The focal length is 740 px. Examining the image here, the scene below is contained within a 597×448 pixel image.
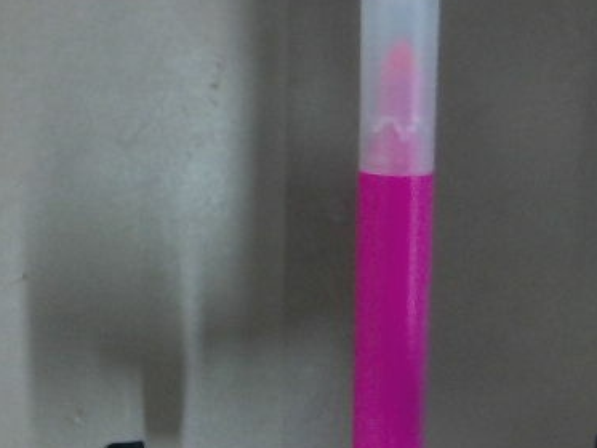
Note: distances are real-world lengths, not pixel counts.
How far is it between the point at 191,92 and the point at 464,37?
0.189ft

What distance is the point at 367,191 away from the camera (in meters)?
0.149

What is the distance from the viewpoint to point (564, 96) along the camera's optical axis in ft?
0.507

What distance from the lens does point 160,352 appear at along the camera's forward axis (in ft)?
0.534

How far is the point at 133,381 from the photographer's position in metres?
0.164

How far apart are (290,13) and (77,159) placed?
5.3cm

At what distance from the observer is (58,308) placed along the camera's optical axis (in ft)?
0.524

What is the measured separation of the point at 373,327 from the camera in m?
0.153

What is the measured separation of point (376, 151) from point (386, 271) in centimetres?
2.4

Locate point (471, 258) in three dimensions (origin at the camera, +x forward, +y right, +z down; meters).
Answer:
(0.161, 0.037, 0.007)

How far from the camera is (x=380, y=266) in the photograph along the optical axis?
150 mm

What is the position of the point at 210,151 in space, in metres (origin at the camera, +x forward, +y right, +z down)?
(0.154, -0.018, -0.015)

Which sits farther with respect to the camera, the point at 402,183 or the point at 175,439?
the point at 175,439

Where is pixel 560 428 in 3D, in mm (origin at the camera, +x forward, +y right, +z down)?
(169, 59, 46)

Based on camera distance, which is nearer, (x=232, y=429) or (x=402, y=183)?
(x=402, y=183)

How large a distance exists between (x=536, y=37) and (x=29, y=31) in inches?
4.07

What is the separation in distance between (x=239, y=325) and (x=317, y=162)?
0.129 ft

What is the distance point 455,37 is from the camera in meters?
0.151

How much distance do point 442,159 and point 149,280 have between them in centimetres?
6.7

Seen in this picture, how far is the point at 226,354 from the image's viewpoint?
163mm
